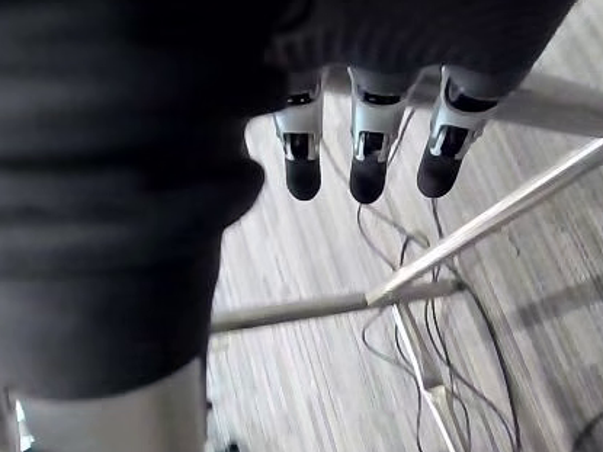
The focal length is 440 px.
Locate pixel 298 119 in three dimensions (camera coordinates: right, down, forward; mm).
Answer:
(-1, -34, 147)

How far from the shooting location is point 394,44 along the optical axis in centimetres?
7.6

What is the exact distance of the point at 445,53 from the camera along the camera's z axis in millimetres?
80

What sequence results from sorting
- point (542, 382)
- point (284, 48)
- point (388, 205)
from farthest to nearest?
point (388, 205)
point (542, 382)
point (284, 48)

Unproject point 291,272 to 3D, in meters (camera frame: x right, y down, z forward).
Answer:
(-0.029, 0.132, 1.229)

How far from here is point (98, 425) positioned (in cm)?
7.4

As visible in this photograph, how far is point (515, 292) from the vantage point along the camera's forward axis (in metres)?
0.73

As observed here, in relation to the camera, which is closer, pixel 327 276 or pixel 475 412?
pixel 475 412

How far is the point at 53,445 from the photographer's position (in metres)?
0.08

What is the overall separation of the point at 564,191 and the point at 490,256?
0.511 feet

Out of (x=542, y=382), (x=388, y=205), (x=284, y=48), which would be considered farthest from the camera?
(x=388, y=205)

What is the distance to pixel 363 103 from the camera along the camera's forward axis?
136 mm

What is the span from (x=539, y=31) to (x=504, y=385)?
2.597 feet

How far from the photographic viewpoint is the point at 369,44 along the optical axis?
0.245 feet

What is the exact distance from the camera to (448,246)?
0.59 m

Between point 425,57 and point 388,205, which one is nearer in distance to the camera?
point 425,57

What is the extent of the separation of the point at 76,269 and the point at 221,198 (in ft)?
0.07

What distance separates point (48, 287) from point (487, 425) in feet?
2.85

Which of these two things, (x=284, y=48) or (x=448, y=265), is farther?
(x=448, y=265)

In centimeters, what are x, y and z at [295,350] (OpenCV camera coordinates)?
(-1.8, 37.1, 127.1)

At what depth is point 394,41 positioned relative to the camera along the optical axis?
7.5cm

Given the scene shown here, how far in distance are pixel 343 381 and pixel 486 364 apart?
42.9cm

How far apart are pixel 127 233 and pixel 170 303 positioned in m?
0.01
